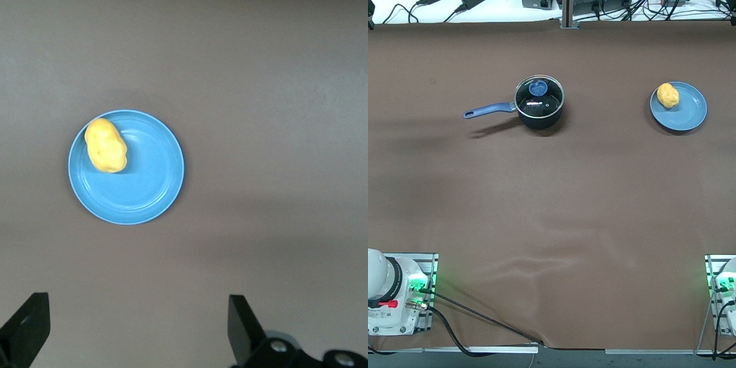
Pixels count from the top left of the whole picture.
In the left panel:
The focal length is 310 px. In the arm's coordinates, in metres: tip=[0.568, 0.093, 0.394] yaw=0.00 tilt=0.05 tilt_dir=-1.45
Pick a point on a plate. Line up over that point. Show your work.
Plate: at (144, 189)
Where the gripper would land: (152, 188)
Offset right in the image ≈ -0.014 m
Offset up in the image ≈ -0.002 m
Image right, in the arm's axes = (cos(yaw), sin(yaw)) = (cos(0.00), sin(0.00)) = (1.000, 0.000)
Image up, in the arm's axes = (-sin(yaw), cos(yaw)) = (0.000, 1.000)
Move = offset right × image right + offset up × image up = -0.014 × (1.000, 0.000) + (-0.002) × (0.000, 1.000) = (-0.014, -0.002) m
Goal = tip + move = (0.568, 0.093) + (-0.014, -0.002) = (0.554, 0.091) m
Length of the move = √((-0.014)² + (-0.002)²) = 0.014 m
Lined up already (within 0.02 m)? 0.014 < 0.02, so yes
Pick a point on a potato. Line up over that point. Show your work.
Potato: at (105, 146)
Where the gripper would land: (152, 188)
Offset right in the image ≈ -0.072 m
Offset up in the image ≈ 0.076 m
Image right, in the arm's axes = (cos(yaw), sin(yaw)) = (cos(0.00), sin(0.00)) = (1.000, 0.000)
Image up, in the arm's axes = (-sin(yaw), cos(yaw)) = (0.000, 1.000)
Move = offset right × image right + offset up × image up = -0.072 × (1.000, 0.000) + 0.076 × (0.000, 1.000) = (-0.072, 0.076) m
Goal = tip + move = (0.568, 0.093) + (-0.072, 0.076) = (0.496, 0.169) m
Length of the move = √((-0.072)² + 0.076²) = 0.105 m
Lined up already (within 0.02 m)? 0.105 ≥ 0.02, so no
